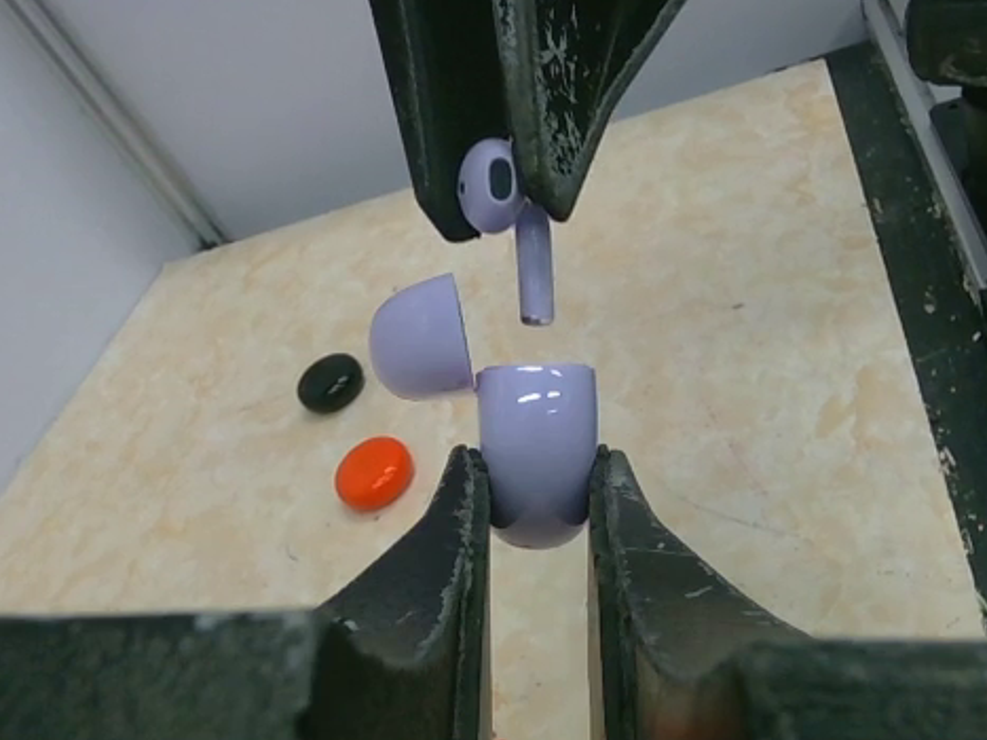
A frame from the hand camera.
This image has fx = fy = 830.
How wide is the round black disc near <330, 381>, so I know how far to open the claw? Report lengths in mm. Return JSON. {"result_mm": 47}
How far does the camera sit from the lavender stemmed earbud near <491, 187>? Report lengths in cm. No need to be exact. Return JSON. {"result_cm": 13}
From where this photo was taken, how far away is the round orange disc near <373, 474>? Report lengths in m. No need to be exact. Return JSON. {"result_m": 0.49}
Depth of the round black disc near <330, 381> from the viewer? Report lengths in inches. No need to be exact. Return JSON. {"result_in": 23}
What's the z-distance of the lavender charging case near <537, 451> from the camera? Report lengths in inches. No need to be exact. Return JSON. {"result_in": 5}
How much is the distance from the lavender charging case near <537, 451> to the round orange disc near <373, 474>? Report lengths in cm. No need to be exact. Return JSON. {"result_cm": 37}
